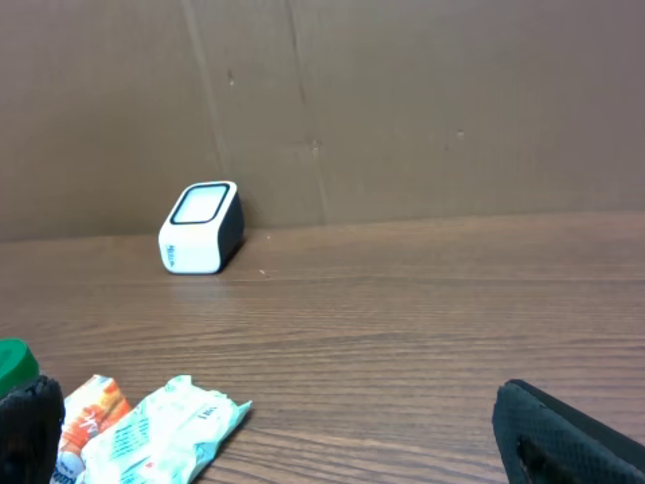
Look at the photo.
Let me know whether point (433, 460) is farther from the camera than 70 cm.
a: Yes b: No
b
Estimate the distance that separates point (403, 360) and point (427, 226).
a: 27.1 cm b: 43.5 cm c: 16.9 cm d: 69.7 cm
a
What is the depth value of point (427, 226)?
a: 60.5 cm b: 39.7 cm
a
